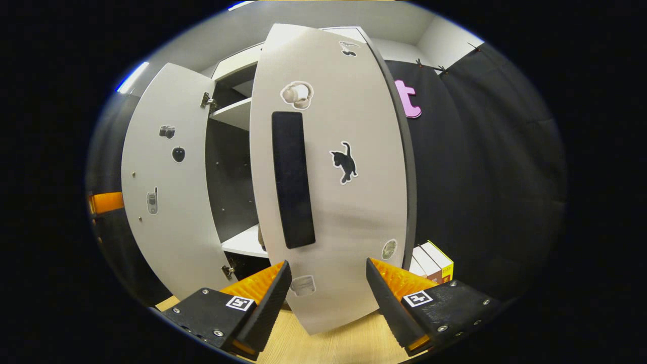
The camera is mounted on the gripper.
**Next: the spot at x=222, y=246 or the spot at x=422, y=143, which is closer to the camera?
A) the spot at x=422, y=143 B) the spot at x=222, y=246**
B) the spot at x=222, y=246

**Next: the spot at x=389, y=202 or the spot at x=432, y=202, which is closer to the camera?
A) the spot at x=389, y=202 B) the spot at x=432, y=202**
A) the spot at x=389, y=202

**Next: the spot at x=427, y=132 or the spot at x=193, y=205, which is closer to the camera?
A) the spot at x=193, y=205 B) the spot at x=427, y=132**
A) the spot at x=193, y=205

**Tell me the distance between the camera and the spot at x=373, y=162.
A) 0.472 m B) 0.056 m C) 0.113 m D) 0.231 m**
D) 0.231 m

**I'd like to know the distance between the spot at x=373, y=162 and the spot at x=432, y=202.
A) 0.360 m B) 0.117 m C) 0.630 m D) 0.205 m**
C) 0.630 m

